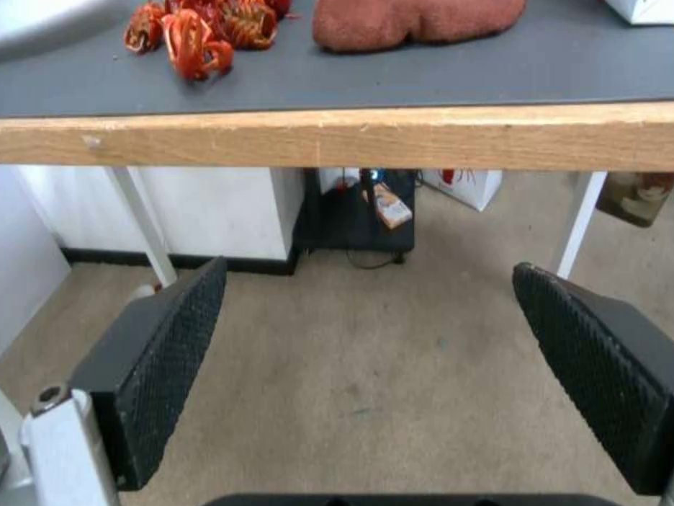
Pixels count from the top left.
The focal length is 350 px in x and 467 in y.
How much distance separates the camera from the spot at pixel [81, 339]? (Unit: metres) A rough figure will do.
1.14 m, roughly.
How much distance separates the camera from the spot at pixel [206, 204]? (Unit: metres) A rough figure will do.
1.13 m, roughly.
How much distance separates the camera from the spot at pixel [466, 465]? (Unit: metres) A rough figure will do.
0.80 m, roughly.
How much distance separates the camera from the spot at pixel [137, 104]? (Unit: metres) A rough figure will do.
0.24 m, roughly.
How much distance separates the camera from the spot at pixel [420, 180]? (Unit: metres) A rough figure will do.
1.47 m, roughly.
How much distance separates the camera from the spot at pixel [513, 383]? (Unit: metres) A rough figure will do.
0.91 m, roughly.
